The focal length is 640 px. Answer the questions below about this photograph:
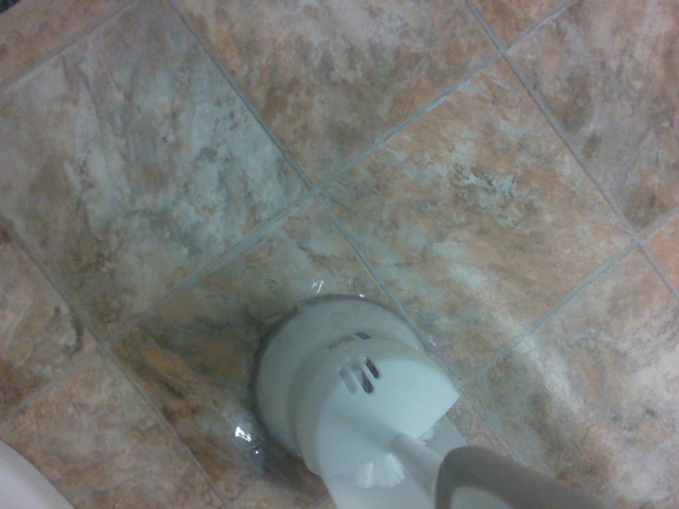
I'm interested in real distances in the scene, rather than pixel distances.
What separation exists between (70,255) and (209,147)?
132 millimetres

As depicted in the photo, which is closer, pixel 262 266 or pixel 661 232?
pixel 262 266

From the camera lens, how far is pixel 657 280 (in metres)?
0.555

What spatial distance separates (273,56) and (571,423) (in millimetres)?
386

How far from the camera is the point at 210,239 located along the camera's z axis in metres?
0.503

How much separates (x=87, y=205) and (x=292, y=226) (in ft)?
0.509

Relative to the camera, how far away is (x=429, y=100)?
1.735ft

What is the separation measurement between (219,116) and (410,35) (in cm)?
16.9

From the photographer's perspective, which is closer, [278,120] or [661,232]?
[278,120]

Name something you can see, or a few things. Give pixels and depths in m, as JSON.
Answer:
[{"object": "brown tiled floor", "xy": [445, 180], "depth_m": 0.529}, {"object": "toilet brush", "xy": [373, 458], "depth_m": 0.327}]

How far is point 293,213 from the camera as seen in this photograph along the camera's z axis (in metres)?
0.512

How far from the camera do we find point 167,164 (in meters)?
0.499

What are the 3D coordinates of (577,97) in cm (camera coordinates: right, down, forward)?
(20.0, -12.8, 54.9)

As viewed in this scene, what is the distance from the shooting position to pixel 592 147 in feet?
1.802

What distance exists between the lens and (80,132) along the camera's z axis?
0.490 metres

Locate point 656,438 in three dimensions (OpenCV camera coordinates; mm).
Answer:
(267, 162, 550)

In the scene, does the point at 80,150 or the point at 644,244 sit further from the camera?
the point at 644,244

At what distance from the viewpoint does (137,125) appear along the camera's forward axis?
0.496m
